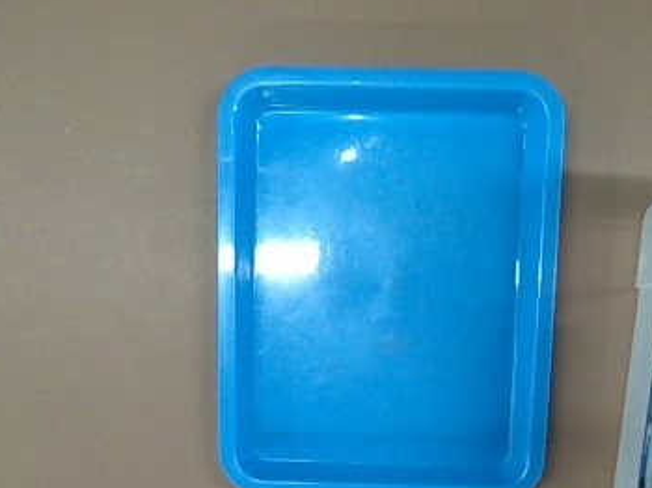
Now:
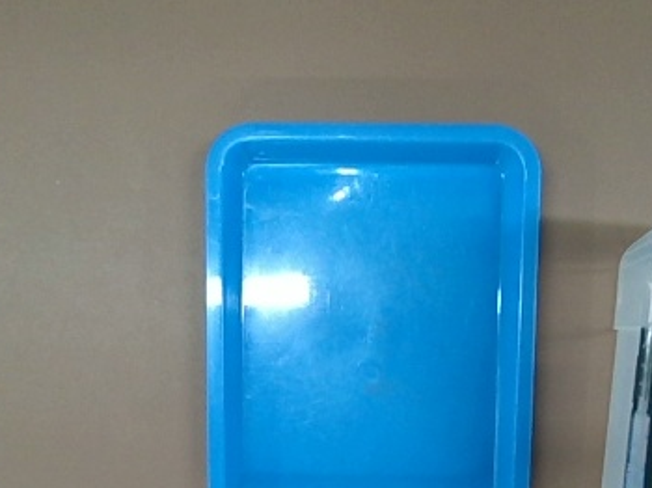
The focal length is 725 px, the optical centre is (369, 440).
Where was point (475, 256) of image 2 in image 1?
[495, 209]
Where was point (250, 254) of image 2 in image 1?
[263, 205]
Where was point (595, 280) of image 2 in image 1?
[618, 235]
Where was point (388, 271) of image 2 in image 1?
[405, 224]
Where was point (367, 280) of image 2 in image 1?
[383, 233]
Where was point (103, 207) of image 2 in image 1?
[112, 155]
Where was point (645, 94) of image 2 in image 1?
out of view
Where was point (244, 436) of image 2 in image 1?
[256, 393]
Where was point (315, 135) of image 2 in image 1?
[331, 80]
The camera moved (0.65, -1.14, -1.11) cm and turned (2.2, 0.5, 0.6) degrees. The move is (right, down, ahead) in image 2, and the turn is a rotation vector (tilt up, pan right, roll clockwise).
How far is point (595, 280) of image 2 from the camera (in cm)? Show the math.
Same point in image 1: (618, 235)
Lens distortion: small
Without the rotation = (618, 235) rotated by (-2.2, -0.5, -0.6) degrees = (606, 263)
Shift in y = 263 - 280 = -17 px
Pixels from centre = 263 - 440 = -177 px
Depth = (focal length × move down - pixels from centre × move ahead) / shift = (725 × (-1.14) - (-177) × (-1.11)) / (-17) = (-826.5 - 196.47) / (-17) = -1022.97 / (-17) = 60.2 cm
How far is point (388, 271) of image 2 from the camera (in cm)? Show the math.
Same point in image 1: (405, 224)
Lens distortion: small
Without the rotation = (405, 224) rotated by (-2.2, -0.5, -0.6) degrees = (396, 254)
Shift in y = 254 - 271 = -17 px
Pixels from centre = 254 - 440 = -186 px
Depth = (focal length × move down - pixels from centre × move ahead) / shift = (725 × (-1.14) - (-186) × (-1.11)) / (-17) = (-826.5 - 206.46) / (-17) = -1032.96 / (-17) = 60.8 cm
